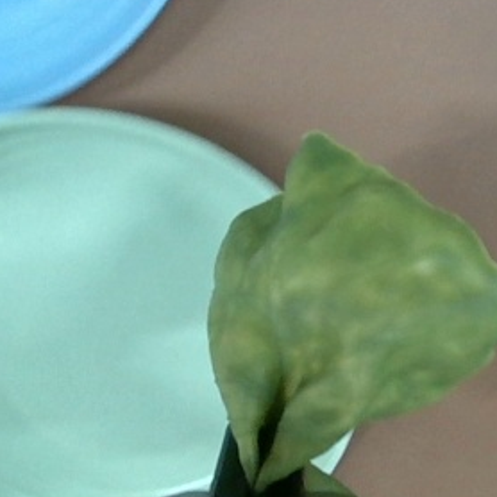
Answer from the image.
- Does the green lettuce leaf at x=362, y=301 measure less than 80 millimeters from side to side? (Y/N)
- Y
